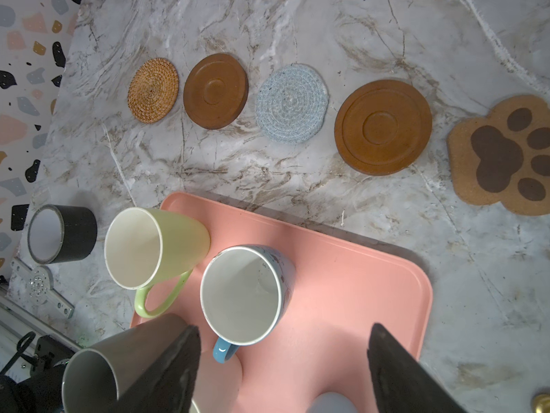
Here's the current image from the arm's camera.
The spot at pixel column 139, row 62 sits deeper in the scene than the spot at pixel column 402, row 182, by 160mm.
The spot at pixel column 117, row 208 sits deeper in the scene than the spot at pixel column 437, row 99, by 153mm.
The spot at pixel column 201, row 61 sits deeper in the scene than the spot at pixel column 543, row 165, by 148mm.
The estimated depth of the spot at pixel column 417, row 351 from the camera is 239mm.
The real-world distance between the spot at pixel column 402, row 182 and the spot at pixel column 117, row 208 is approximately 451mm.
A string stretched from the spot at pixel column 437, row 99 to the spot at pixel column 543, row 165 would measure 119mm.
A straight line from the spot at pixel column 201, row 61 to the spot at pixel column 139, row 62 would be 146mm long.
